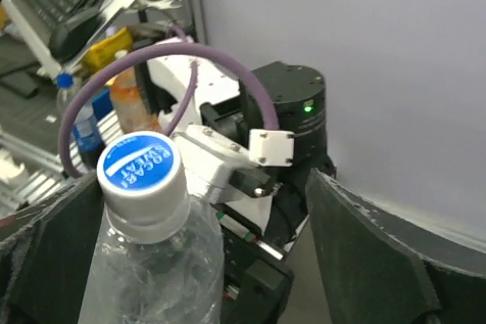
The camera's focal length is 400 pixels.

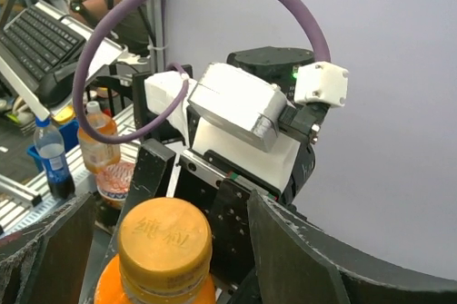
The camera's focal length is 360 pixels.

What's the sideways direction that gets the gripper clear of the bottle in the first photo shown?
right
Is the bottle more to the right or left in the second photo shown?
left
